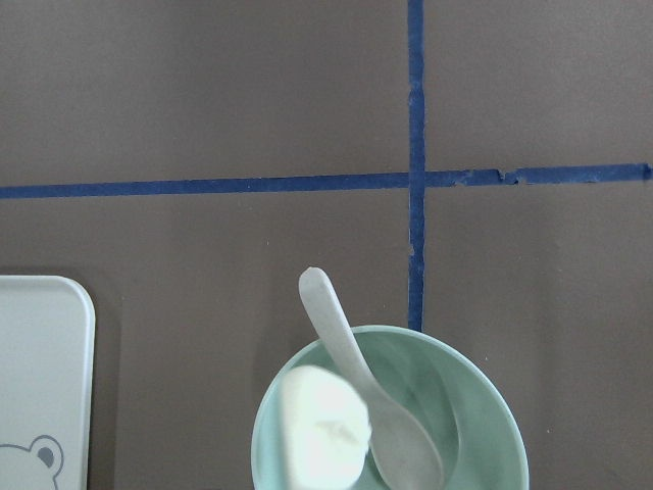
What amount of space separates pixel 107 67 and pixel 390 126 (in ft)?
0.748

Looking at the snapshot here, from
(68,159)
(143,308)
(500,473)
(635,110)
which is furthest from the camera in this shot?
(68,159)

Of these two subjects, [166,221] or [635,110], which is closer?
[635,110]

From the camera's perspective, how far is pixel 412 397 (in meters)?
0.270

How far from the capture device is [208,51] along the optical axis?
34.4 centimetres

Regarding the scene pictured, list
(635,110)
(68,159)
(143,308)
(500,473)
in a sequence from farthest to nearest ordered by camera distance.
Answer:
(68,159) > (143,308) > (635,110) > (500,473)

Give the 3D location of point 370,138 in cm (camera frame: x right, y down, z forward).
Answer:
(2.8, -6.8, 30.7)

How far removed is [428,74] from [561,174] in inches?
4.03

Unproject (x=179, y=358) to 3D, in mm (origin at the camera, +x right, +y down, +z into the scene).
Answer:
(-103, 80, 328)

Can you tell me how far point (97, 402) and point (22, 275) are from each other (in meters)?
0.114

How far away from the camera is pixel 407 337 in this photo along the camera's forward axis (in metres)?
0.237

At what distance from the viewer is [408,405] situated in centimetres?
27.2

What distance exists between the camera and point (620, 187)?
267 mm

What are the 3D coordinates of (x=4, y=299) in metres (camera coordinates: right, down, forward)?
(-0.254, 0.044, 0.370)

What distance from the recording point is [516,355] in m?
0.274

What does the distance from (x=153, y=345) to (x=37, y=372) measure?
101 mm

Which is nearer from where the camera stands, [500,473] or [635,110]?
[500,473]

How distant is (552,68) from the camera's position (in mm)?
282

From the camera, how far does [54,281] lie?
351 mm

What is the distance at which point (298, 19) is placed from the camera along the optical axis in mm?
328

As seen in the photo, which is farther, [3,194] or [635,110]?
[3,194]

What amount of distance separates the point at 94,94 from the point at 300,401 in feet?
0.950

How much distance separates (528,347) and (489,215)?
0.262 feet
